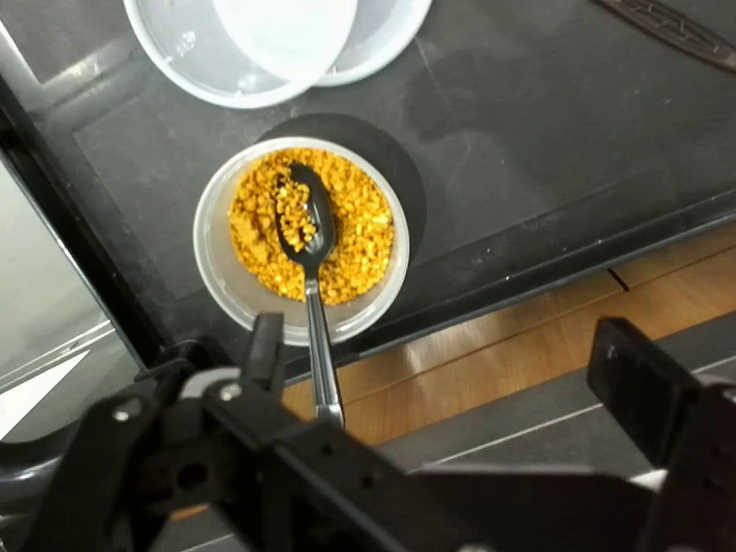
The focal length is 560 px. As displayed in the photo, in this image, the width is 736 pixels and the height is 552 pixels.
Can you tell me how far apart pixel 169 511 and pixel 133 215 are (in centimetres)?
27.6

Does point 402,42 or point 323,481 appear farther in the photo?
point 402,42

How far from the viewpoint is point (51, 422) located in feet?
2.282

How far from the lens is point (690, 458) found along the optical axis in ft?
0.302

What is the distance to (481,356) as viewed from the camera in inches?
19.41

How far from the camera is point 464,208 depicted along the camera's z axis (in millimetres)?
335

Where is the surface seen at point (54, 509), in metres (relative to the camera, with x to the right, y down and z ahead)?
(-0.046, 0.034, 0.080)

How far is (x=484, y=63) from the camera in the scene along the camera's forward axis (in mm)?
305

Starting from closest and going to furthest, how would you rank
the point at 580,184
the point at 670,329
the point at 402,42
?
the point at 402,42
the point at 580,184
the point at 670,329

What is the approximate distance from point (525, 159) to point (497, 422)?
168mm

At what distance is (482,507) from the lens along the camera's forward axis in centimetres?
8.4

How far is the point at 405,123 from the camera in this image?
12.53 inches

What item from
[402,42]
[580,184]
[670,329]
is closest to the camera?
[402,42]

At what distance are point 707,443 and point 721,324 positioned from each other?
279 millimetres

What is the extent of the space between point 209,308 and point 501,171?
0.203m

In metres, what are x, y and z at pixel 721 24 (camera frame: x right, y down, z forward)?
(0.176, -0.126, 0.293)

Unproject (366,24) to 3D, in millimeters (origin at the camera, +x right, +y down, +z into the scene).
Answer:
(-1, -132, 296)

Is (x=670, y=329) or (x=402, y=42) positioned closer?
(x=402, y=42)

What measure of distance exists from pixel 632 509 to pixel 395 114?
0.861 ft

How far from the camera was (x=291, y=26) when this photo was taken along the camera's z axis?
29.6 centimetres

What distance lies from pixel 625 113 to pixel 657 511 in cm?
28.0

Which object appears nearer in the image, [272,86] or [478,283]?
[272,86]

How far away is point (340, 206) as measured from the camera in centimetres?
32.4
